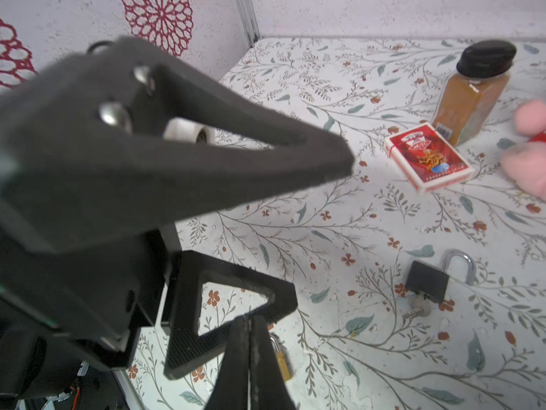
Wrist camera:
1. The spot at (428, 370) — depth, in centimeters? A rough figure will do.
The spot at (428, 370) sits about 22 cm away.
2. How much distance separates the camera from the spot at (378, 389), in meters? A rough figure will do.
0.22 m or so.
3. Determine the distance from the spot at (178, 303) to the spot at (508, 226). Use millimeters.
Just about 336 mm.
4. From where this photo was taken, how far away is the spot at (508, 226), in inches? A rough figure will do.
Roughly 11 in.
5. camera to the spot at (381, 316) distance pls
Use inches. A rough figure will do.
I'd say 10 in.
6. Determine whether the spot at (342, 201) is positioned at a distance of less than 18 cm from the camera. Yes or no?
No.
